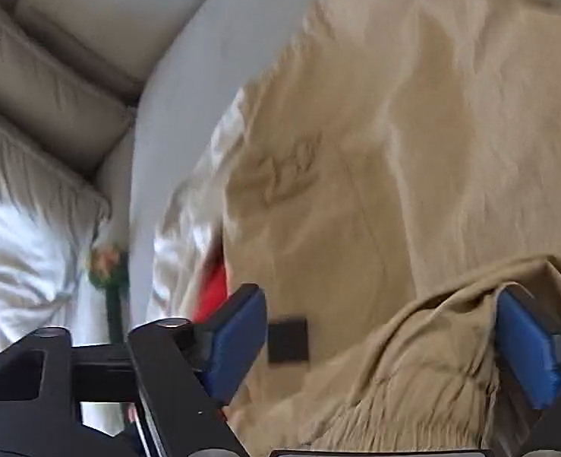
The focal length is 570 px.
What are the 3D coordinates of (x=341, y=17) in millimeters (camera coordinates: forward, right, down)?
(356, 38, -140)

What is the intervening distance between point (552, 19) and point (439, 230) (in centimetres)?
11.3

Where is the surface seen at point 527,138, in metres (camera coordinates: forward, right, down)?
(0.221, 0.104, -0.038)

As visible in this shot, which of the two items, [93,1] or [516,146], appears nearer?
[516,146]

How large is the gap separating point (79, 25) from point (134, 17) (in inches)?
5.13

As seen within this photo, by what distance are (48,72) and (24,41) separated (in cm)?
7.3

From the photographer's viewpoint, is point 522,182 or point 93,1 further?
point 93,1

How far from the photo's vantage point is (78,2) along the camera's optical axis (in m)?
0.825

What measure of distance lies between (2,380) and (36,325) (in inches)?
56.35

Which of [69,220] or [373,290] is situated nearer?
[373,290]

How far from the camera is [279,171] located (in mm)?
382

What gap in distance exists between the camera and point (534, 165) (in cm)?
21.5

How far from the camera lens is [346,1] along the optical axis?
1.148ft

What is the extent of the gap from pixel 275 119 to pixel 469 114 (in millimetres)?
165

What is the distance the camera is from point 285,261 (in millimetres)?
360

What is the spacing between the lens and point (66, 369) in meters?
0.081

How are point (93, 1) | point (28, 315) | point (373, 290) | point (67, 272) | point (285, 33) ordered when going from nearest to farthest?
point (373, 290), point (285, 33), point (93, 1), point (67, 272), point (28, 315)

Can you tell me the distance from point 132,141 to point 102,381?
2.898 feet

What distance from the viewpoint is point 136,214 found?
0.844 meters

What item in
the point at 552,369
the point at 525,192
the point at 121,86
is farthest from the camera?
the point at 121,86

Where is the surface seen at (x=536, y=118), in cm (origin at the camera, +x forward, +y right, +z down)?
(21.9, 10.8, -4.6)

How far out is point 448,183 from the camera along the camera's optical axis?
0.259 metres

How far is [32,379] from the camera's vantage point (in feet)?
0.278
